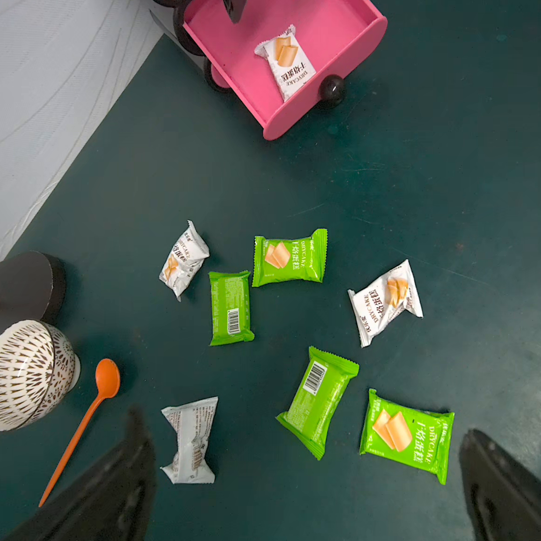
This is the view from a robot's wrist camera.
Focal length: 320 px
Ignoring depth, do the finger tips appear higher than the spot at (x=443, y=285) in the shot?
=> No.
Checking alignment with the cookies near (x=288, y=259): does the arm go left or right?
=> For the cookies near (x=288, y=259), it's left.
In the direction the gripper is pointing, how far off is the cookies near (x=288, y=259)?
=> 239 millimetres from the fingertips.
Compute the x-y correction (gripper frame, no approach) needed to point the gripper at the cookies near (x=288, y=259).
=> You'd move 21 millimetres to the left and 54 millimetres down.
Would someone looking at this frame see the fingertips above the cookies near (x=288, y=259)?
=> No.
